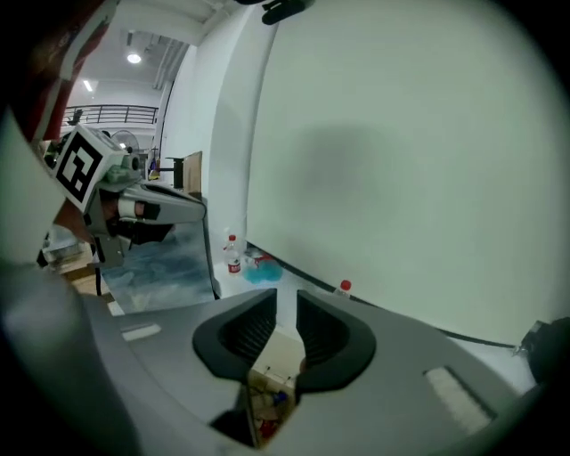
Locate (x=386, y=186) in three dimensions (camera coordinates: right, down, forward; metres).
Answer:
(0.309, -0.121, 0.349)

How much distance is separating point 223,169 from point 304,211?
0.438m

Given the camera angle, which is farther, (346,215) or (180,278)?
(180,278)

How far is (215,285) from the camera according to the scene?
2.591ft

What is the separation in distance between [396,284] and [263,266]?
0.633m

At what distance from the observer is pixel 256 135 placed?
61.6 centimetres

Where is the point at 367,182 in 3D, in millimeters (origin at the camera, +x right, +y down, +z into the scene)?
(259, -140, 382)

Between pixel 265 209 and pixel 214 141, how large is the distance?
0.411 m

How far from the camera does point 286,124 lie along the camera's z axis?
1.664 feet

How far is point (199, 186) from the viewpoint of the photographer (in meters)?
0.617

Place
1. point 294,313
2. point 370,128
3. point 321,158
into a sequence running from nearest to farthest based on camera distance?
point 370,128 < point 321,158 < point 294,313

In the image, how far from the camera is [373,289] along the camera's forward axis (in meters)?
0.424

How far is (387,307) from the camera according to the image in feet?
1.298

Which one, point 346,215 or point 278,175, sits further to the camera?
point 278,175

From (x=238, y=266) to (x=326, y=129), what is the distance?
28.39 inches

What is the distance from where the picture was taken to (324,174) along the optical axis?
0.462m

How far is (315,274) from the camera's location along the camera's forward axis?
1.866 ft
